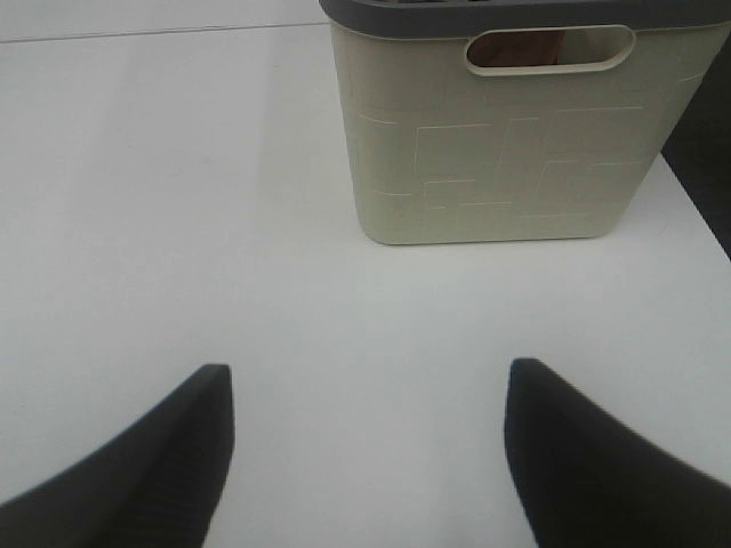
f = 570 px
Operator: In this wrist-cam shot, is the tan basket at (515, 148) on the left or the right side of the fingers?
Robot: right
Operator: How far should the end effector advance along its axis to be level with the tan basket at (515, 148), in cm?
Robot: 28.0 cm
